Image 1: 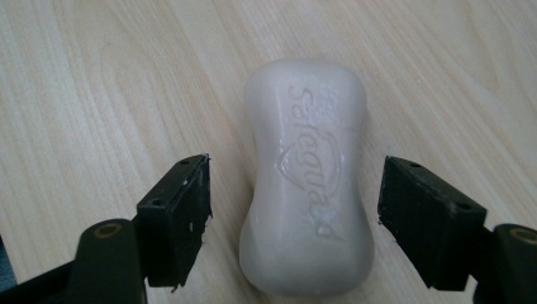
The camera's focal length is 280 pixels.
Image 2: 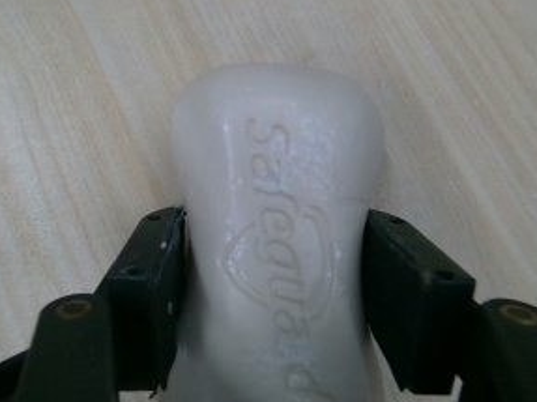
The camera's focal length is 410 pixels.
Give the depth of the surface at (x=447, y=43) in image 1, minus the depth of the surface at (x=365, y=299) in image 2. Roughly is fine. 6 centimeters
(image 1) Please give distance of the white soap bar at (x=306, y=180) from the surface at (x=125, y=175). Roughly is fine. 8 centimeters
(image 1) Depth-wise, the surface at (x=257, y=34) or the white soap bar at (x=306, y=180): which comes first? the white soap bar at (x=306, y=180)
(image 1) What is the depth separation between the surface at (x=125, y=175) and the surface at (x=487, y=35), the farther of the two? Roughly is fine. 3 centimeters
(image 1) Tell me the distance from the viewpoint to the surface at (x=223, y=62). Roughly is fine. 14 centimeters
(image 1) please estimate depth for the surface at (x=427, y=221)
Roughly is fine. 7 centimeters
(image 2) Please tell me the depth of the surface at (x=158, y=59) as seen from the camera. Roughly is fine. 11 centimeters
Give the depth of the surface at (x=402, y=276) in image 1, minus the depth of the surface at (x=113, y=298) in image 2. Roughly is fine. 6 centimeters
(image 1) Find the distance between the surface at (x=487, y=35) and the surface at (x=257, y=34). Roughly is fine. 13 centimeters
